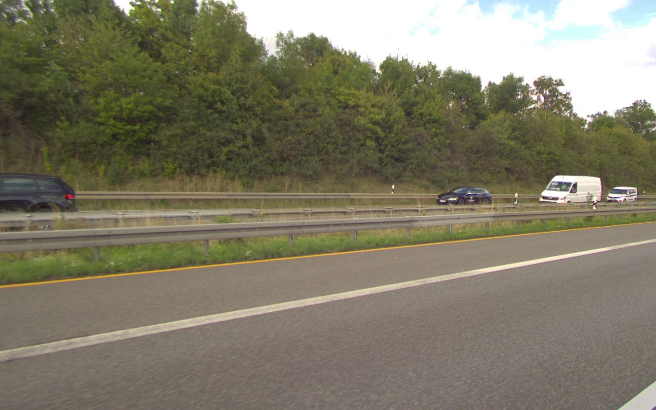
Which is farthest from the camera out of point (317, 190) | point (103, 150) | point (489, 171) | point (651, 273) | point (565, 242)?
point (489, 171)

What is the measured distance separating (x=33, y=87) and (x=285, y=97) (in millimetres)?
16169

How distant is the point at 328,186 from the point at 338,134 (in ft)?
15.7

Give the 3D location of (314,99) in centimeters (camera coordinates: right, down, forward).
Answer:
(-99, -746, 3334)

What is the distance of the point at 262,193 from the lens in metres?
25.2

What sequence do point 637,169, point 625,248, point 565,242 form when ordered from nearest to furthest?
point 625,248 → point 565,242 → point 637,169

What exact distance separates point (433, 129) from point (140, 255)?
3379cm

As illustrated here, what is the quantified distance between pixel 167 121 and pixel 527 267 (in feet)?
75.8

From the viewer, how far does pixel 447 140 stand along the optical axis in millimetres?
40223

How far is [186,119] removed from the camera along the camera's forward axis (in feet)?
88.1

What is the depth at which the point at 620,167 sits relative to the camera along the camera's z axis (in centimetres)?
5821

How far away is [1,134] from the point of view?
73.9 ft

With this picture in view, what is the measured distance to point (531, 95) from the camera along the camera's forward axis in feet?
190

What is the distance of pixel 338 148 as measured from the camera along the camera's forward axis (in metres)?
31.9

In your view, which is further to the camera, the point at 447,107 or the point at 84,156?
the point at 447,107

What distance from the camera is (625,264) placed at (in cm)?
879

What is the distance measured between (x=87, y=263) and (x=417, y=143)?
33.0 meters

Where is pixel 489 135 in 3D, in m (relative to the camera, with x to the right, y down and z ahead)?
(15.48, -6.36, 42.15)

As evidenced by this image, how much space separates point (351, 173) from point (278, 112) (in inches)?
267

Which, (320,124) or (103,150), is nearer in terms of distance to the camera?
(103,150)

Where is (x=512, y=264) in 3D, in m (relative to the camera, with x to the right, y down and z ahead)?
(3.70, 1.15, 8.86)

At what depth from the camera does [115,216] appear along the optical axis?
12.8 metres

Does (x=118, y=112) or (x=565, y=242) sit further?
(x=118, y=112)
